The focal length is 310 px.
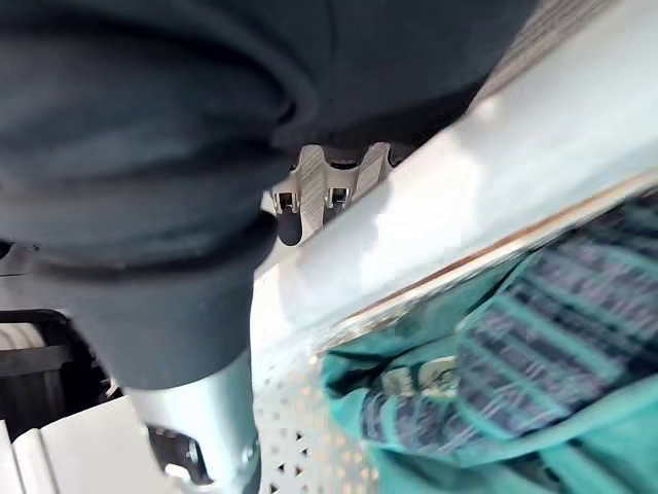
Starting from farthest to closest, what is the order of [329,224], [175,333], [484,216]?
[329,224] > [484,216] > [175,333]

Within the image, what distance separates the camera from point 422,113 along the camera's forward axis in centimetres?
7.2

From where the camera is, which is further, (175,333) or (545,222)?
(545,222)

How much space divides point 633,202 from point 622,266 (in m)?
0.03

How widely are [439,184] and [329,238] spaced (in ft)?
0.14

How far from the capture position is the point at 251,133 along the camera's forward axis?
0.05 meters

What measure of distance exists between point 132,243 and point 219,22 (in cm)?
3.4

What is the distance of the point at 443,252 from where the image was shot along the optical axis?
0.330 feet

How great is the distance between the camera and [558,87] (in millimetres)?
62

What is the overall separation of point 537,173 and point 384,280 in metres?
0.05

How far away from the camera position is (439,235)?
9.6 cm

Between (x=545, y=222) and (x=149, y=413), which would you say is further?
(x=545, y=222)

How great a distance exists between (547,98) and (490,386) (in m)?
0.10

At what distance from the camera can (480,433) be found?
116 millimetres

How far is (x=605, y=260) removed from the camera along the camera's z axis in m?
0.10

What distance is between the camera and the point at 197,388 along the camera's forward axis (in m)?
0.07

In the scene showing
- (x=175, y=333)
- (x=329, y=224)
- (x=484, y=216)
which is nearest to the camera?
(x=175, y=333)

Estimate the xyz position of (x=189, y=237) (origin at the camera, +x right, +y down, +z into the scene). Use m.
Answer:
(-0.022, -0.004, 0.051)

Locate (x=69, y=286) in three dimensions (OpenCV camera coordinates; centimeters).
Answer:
(-3.9, 0.4, 4.8)

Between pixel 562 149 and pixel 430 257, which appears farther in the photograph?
pixel 430 257

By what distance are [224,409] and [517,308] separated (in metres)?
0.11

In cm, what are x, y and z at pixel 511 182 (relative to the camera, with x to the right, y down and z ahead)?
(4.9, -2.0, 8.0)

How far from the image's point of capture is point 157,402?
0.219 ft
